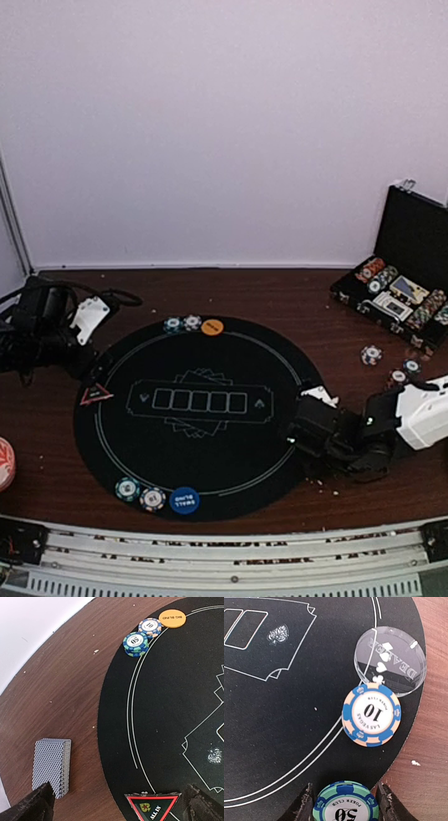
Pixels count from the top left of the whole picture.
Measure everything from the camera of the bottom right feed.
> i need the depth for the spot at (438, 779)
0.106 metres.
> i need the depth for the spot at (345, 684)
0.116 metres.
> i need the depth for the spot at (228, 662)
0.118 metres.
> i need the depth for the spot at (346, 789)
0.080 metres.
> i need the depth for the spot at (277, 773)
0.104 metres.
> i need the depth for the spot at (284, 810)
0.099 metres.
